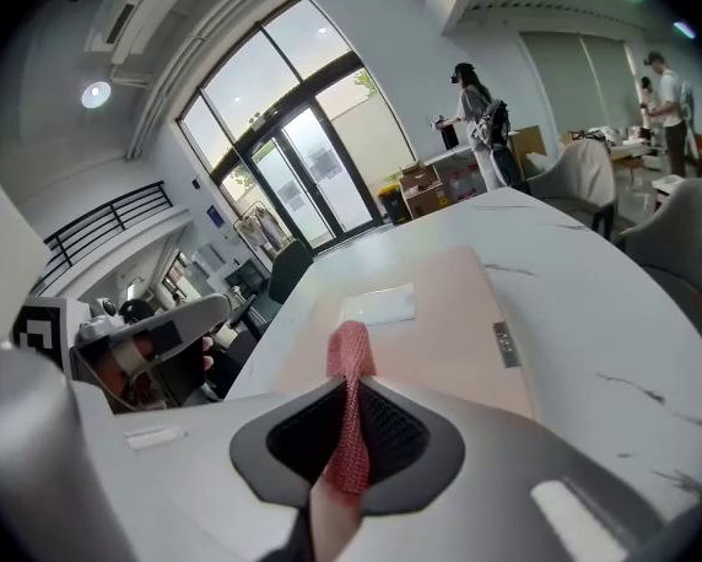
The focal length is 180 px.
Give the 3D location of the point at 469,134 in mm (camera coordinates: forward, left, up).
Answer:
(1296, -1078, 1370)

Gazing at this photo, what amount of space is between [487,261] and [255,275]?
4213 mm

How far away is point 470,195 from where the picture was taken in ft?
6.011

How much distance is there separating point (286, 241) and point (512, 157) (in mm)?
3241

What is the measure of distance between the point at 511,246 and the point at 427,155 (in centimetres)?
262.5

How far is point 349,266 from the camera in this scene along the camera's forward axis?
0.497m

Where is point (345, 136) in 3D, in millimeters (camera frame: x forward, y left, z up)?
(2394, 93, 2138)

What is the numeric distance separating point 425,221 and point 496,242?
0.784 ft

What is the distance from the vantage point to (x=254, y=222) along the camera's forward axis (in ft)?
10.061

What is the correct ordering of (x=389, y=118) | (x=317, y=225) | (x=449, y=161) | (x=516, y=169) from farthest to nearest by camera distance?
1. (x=317, y=225)
2. (x=389, y=118)
3. (x=449, y=161)
4. (x=516, y=169)

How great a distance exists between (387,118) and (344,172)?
1021mm

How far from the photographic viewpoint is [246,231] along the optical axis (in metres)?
3.208

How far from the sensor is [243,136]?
98.53 inches

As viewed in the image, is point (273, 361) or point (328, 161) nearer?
point (273, 361)

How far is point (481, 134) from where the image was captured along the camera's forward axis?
3.857 feet

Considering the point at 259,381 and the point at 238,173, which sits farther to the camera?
the point at 238,173

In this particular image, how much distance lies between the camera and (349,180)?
2786mm

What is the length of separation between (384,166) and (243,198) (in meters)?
2.658

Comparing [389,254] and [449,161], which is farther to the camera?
[449,161]

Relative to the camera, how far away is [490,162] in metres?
1.345

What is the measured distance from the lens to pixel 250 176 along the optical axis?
292.7cm

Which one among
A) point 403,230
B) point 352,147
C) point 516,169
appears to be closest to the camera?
point 403,230

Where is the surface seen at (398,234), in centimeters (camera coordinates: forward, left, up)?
(49.7, -12.9, 12.7)
